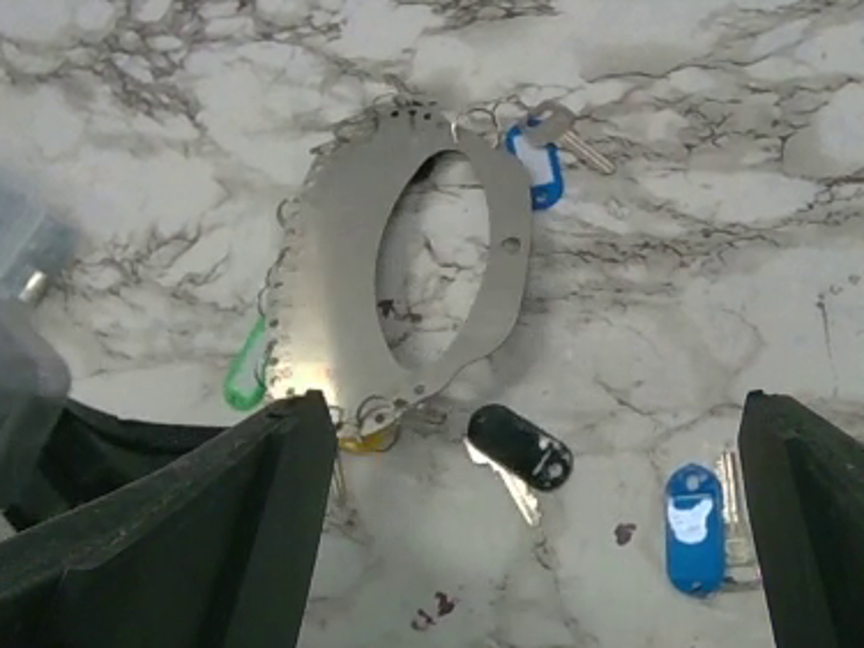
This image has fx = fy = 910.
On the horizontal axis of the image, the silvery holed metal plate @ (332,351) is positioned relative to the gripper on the left.
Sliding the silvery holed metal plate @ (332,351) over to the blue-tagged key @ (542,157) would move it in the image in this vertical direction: up.
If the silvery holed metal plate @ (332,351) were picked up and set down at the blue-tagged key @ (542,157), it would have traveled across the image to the right.
